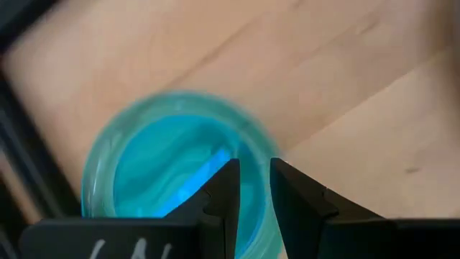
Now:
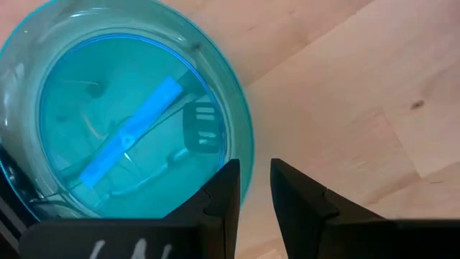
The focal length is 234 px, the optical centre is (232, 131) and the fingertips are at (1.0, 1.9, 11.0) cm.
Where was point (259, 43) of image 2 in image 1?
[292, 122]
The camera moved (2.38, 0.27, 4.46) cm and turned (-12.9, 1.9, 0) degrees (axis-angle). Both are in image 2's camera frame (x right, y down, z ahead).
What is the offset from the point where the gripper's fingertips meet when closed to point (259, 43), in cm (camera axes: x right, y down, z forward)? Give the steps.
Same point in image 1: (292, 122)
Lens distortion: small
Without the rotation = (292, 122) rotated by (12.9, -1.9, 0) degrees = (286, 68)
Disparity in x = 286 − 259 = 27 px
Pixels from centre = 286 − 232 = 54 px
Depth = (focal length × move right − pixels from centre × move ahead) / disparity = (234 × 2.38 − 54 × 4.46) / 27 = (556.92 − 240.84) / 27 = 316.08 / 27 = 11.7 cm
Right of the camera = (x − centre x) × depth / focal length = (259 − 232) × 11.7 / 234 = 1.3 cm
Down from the camera = (y − centre y) × depth / focal length = (43 − 131) × 11.7 / 234 = -4.4 cm
Offset = (right, down, depth) − fingertips = (1.3, -4.4, 11.7) − (1.0, 1.9, 11.0) = (0.3, -6.3, 0.7) cm
Between the fingers? no
